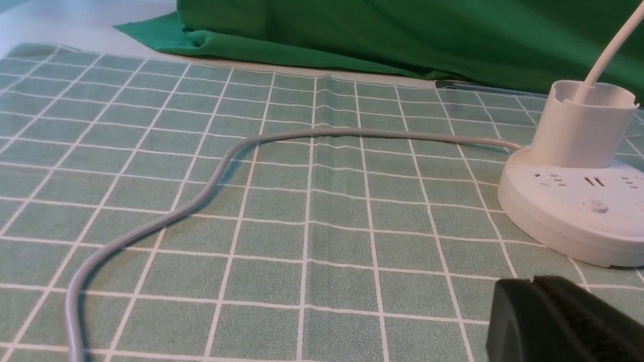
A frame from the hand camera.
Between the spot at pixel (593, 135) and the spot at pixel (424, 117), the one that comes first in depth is the spot at pixel (593, 135).
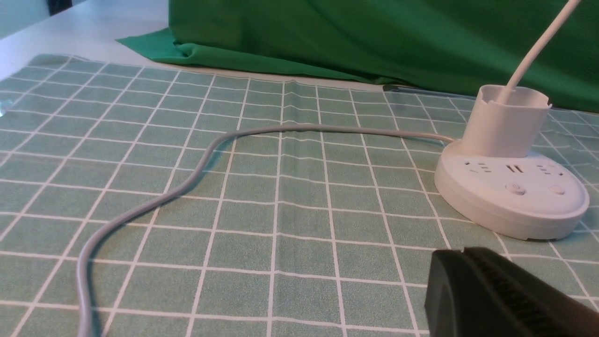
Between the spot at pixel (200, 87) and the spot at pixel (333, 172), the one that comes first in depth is the spot at pixel (333, 172).
